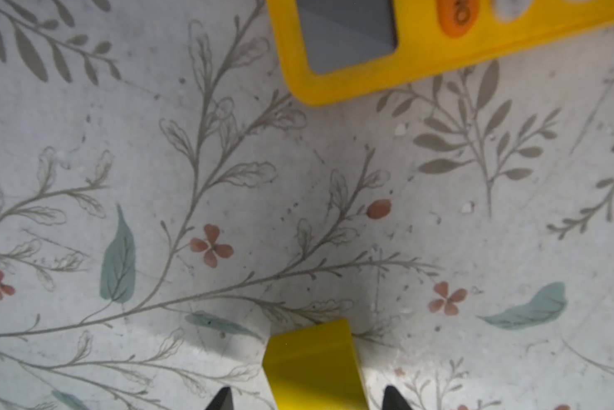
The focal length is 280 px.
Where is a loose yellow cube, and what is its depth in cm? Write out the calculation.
Location: (314, 376)
Edge pixels: (271, 389), (358, 368)
Size in pixels = sqrt((358 - 271)^2 + (389 - 368)^2) = 89 px
True size: about 3.0 cm
Distance = focal length * true size / size in pixels = 280 * 3.0 / 89 = 9.4 cm
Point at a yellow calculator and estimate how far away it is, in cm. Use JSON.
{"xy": [382, 46], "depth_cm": 6.4}
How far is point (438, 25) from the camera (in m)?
0.06
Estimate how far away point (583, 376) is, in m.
0.10
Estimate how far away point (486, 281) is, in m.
0.10
